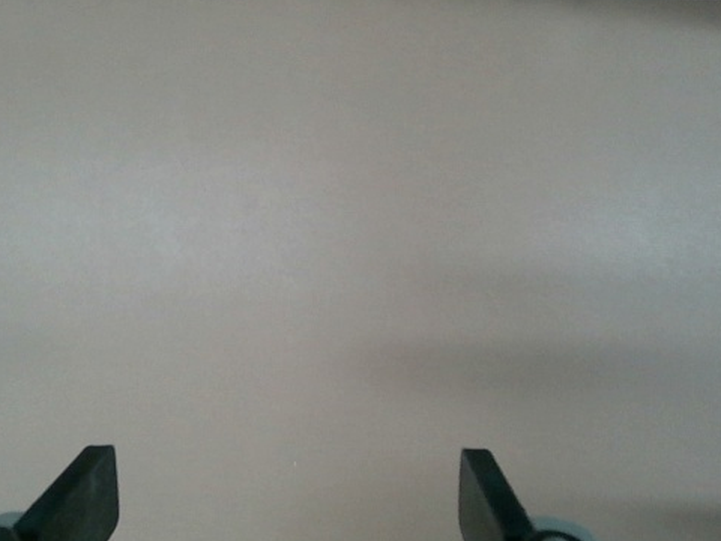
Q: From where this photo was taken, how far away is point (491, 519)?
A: Roughly 0.122 m
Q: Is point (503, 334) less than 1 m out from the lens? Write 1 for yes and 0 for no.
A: 1
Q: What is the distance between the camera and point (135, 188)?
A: Roughly 0.561 m
